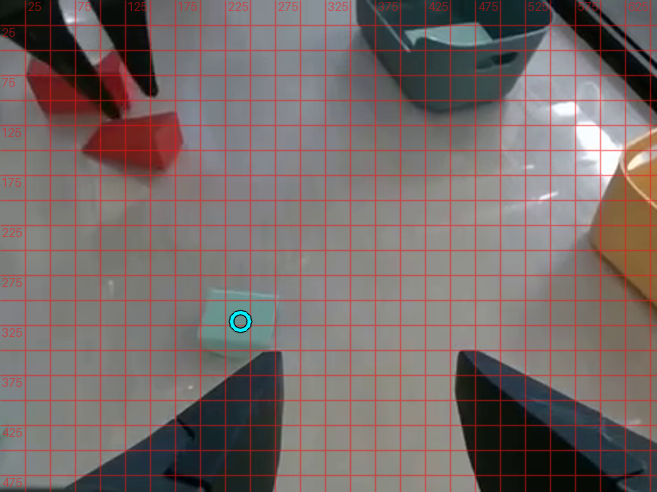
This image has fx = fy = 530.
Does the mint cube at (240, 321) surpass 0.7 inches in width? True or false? true
